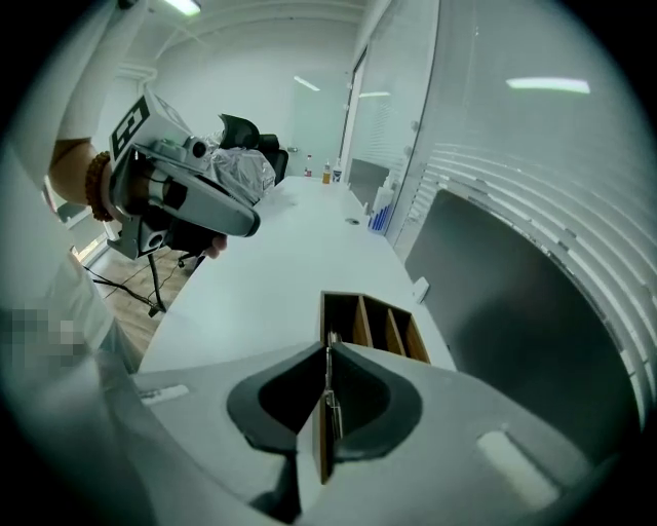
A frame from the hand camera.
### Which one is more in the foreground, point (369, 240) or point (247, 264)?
point (247, 264)

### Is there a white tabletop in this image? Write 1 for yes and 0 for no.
1

